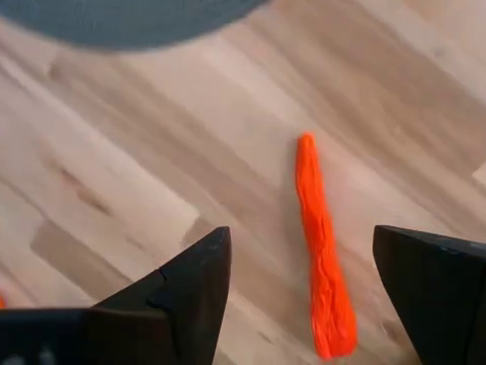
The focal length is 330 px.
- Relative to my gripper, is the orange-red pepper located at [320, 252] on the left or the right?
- Right!
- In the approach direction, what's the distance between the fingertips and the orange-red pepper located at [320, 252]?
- 3.0 inches along the approach axis.
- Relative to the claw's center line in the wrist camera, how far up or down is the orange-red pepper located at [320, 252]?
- That's 2.1 inches down, gripper frame.
